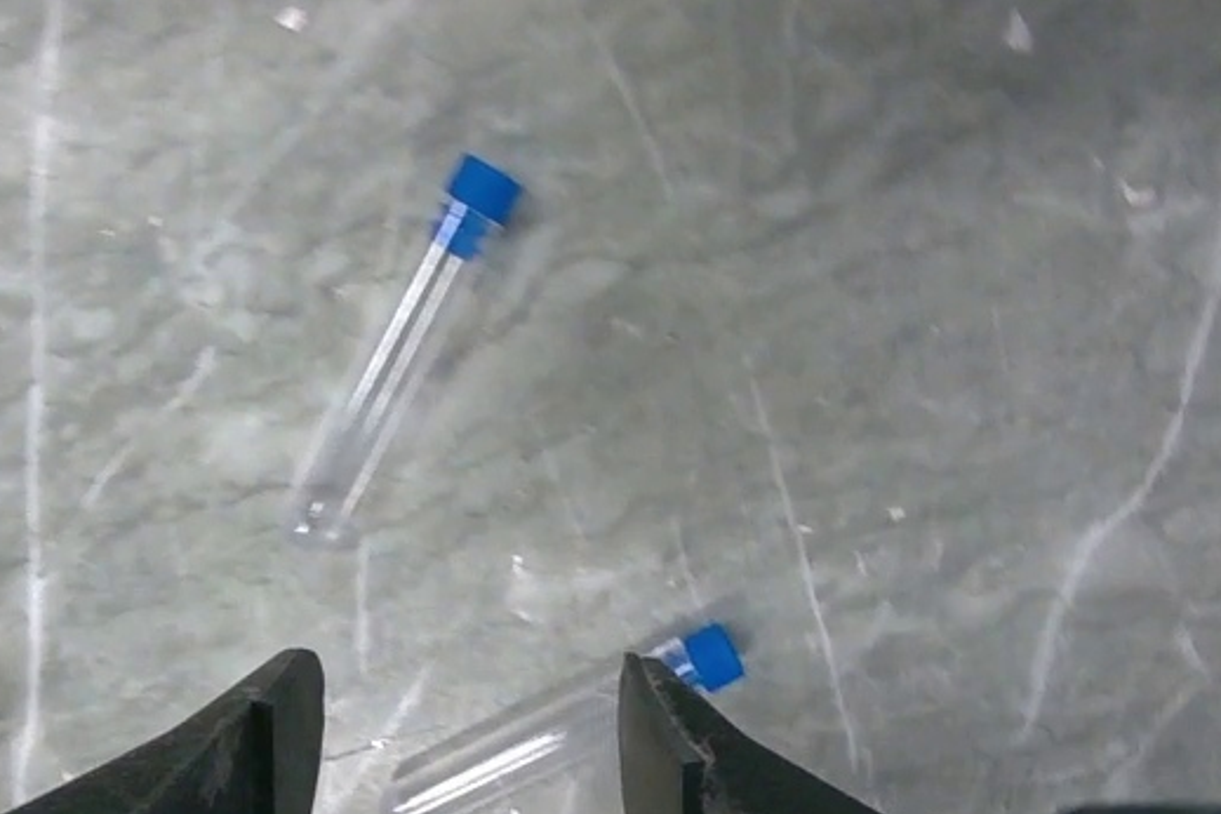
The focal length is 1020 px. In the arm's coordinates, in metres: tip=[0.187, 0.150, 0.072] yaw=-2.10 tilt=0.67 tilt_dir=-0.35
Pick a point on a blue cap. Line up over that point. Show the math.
Blue cap: at (488, 191)
Spot straight below the gripper: (529, 580)
Error right in the image ≈ -0.007 m
Error up in the image ≈ 0.077 m
Image right, in the arm's axes = (cos(yaw), sin(yaw)) = (cos(-2.10), sin(-2.10)) = (-0.505, -0.863)
Image up, in the arm's axes = (-sin(yaw), cos(yaw)) = (0.863, -0.505)
Move = error right * image right + error up * image up = -0.007 * (-0.505, -0.863) + 0.077 * (0.863, -0.505) = (0.070, -0.033) m
Target = tip + move = (0.187, 0.150) + (0.070, -0.033) = (0.257, 0.117) m
Length of the move = sqrt(0.070^2 + (-0.033)^2) = 0.077 m
Lined up before the move (within 0.02 m)? 0.077 >= 0.02, so no
